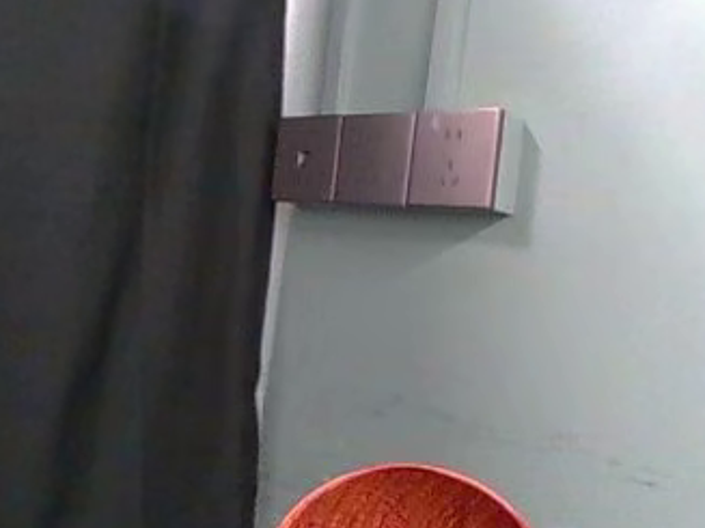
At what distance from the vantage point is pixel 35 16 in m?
0.773

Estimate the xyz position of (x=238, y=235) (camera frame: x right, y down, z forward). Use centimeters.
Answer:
(-11.8, -2.9, 87.7)

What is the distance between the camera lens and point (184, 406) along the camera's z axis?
869 mm

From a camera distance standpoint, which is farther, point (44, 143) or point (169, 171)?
point (169, 171)

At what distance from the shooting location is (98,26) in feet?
2.629

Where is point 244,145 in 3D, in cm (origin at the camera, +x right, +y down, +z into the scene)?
(-11.2, -12.3, 87.7)

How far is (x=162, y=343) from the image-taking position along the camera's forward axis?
2.815ft

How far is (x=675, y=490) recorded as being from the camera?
637mm

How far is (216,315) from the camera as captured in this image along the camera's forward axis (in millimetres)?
876

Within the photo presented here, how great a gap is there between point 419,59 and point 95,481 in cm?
52.5

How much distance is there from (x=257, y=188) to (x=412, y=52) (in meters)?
0.210

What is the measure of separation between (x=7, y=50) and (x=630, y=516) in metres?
0.661

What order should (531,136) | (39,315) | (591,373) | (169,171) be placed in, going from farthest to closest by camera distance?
(169,171), (39,315), (531,136), (591,373)

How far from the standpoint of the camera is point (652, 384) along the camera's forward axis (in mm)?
654

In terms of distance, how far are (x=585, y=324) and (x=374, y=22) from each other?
15.08 inches

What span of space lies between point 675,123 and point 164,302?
50.4 centimetres

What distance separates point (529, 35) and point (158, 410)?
510 mm

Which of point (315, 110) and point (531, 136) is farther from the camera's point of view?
point (315, 110)

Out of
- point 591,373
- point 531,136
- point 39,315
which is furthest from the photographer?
point 39,315

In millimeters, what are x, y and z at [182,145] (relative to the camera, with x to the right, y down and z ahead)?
(-172, -120, 853)

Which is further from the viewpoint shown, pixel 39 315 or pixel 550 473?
pixel 39 315

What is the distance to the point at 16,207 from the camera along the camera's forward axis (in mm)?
773

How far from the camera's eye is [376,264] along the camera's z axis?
0.829 meters
